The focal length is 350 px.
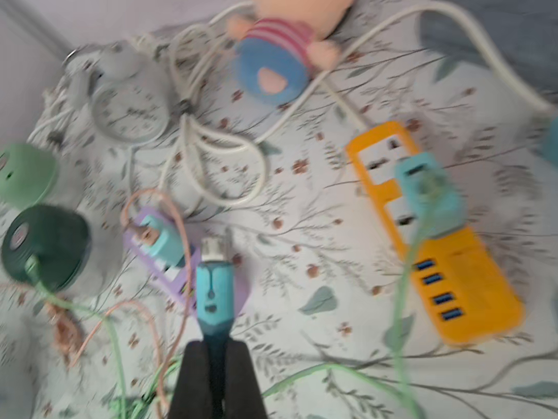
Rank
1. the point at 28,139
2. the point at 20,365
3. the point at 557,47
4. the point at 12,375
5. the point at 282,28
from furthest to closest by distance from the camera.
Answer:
1. the point at 28,139
2. the point at 20,365
3. the point at 12,375
4. the point at 282,28
5. the point at 557,47

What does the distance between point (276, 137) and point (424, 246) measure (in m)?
0.19

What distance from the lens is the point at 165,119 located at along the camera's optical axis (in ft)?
1.42

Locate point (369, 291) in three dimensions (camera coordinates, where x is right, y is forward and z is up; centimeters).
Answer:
(6.9, 30.6, -5.9)

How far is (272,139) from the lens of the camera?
394mm

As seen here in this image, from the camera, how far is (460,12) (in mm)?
312

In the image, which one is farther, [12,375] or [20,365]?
[20,365]

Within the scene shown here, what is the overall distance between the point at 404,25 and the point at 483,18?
0.273 ft

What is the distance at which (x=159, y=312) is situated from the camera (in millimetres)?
369

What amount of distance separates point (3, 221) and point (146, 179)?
34.4 centimetres

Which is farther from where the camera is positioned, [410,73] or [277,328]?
[410,73]

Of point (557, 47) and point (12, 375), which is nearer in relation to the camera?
point (557, 47)

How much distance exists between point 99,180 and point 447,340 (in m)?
0.46

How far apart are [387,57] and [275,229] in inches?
8.06

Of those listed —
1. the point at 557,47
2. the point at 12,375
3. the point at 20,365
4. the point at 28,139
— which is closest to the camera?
the point at 557,47

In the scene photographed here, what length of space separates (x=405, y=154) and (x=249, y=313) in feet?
0.61

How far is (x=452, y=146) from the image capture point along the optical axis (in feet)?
1.05

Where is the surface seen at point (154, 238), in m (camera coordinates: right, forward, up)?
(-0.113, 0.301, -0.024)

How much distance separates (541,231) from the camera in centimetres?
27.8

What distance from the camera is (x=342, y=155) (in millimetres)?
355

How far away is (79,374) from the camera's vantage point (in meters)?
0.38

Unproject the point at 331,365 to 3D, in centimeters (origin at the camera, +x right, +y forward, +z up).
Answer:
(3.6, 28.4, -10.6)

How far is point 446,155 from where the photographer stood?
1.046ft
